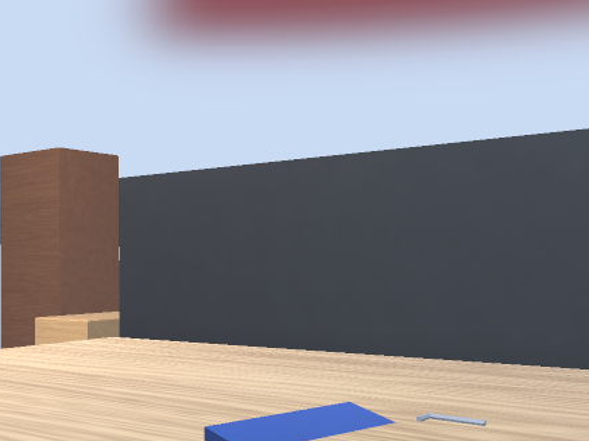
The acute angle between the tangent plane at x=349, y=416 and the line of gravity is 78 deg.
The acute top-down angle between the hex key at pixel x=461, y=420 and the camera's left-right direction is 38 deg.
